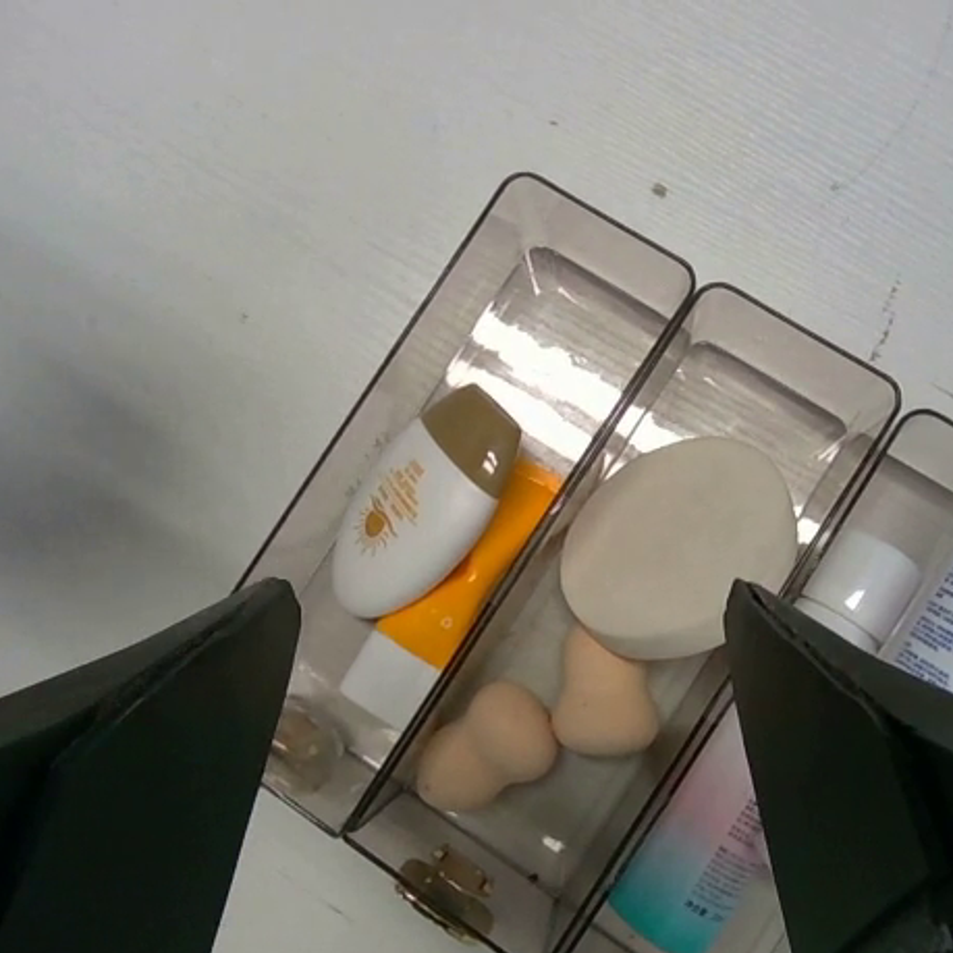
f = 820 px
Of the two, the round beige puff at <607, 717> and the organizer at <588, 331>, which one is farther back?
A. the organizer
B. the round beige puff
A. the organizer
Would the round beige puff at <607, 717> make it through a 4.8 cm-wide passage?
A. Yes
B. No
A. Yes
